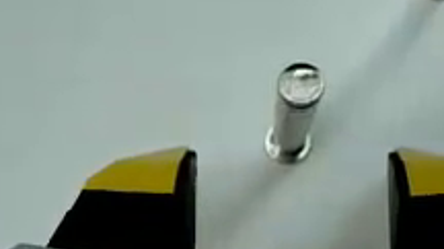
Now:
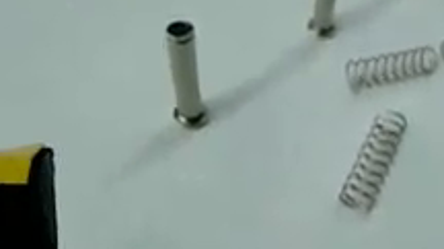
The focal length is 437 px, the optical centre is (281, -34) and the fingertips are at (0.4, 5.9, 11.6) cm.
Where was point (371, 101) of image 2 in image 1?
out of view
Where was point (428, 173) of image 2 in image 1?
out of view
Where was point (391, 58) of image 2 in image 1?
out of view
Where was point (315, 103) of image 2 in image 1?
[443, 104]
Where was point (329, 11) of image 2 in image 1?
out of view
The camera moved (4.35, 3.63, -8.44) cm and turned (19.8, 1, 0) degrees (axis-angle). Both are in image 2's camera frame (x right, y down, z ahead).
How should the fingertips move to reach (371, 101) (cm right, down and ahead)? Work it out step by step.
Same point in image 1: out of view, so can't triangulate
Depth by eye ≈ 21.9 cm
Right of the camera ≈ 4.7 cm
Down from the camera ≈ 7.1 cm
From the fingertips = (right, down, depth) − fingertips = (4.7, 7.1, 21.9) − (0.4, 5.9, 11.6) = (4.3, 1.2, 10.3) cm
If I closed now, would that point be between the fingertips? no
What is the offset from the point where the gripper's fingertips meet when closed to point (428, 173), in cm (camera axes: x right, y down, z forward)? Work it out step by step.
Same point in image 1: out of view, so can't triangulate
Depth by eye ≈ 18.1 cm
Right of the camera ≈ 6.9 cm
Down from the camera ≈ 9.7 cm
From the fingertips = (right, down, depth) − fingertips = (6.9, 9.7, 18.1) − (0.4, 5.9, 11.6) = (6.5, 3.8, 6.5) cm
If I closed now, would that point be between the fingertips? no
